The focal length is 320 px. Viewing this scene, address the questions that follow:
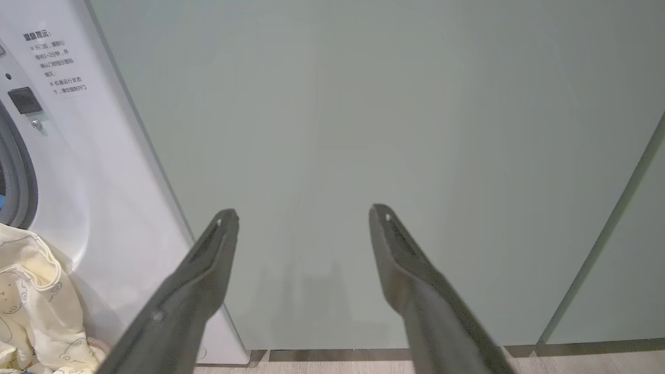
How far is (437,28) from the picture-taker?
21.2 cm

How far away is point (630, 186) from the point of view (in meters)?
0.298

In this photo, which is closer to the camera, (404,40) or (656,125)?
(404,40)

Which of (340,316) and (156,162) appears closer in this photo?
(156,162)

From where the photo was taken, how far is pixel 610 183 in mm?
295

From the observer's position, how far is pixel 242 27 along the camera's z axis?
0.205m

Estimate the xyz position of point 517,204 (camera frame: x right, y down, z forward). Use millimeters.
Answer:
(169, 16, 308)

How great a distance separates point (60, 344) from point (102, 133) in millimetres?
387

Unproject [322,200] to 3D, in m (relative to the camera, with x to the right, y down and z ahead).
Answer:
(-0.010, 0.013, 0.299)

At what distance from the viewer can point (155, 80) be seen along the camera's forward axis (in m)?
0.224

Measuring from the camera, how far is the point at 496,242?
1.111 feet

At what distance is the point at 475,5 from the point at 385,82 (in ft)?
0.237

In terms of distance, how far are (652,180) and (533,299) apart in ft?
0.600

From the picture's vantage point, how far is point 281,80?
228 millimetres

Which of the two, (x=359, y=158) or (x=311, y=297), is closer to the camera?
(x=359, y=158)

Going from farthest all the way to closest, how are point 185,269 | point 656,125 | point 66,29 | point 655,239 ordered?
1. point 655,239
2. point 656,125
3. point 66,29
4. point 185,269

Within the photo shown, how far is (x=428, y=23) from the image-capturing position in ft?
0.687

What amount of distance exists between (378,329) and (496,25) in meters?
0.375

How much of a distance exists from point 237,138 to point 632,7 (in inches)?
11.26

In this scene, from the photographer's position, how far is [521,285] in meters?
0.383

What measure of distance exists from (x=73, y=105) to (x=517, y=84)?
340mm

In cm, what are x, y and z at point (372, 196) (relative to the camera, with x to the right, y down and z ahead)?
(3.5, 0.9, 29.7)

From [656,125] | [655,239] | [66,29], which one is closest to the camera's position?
[66,29]
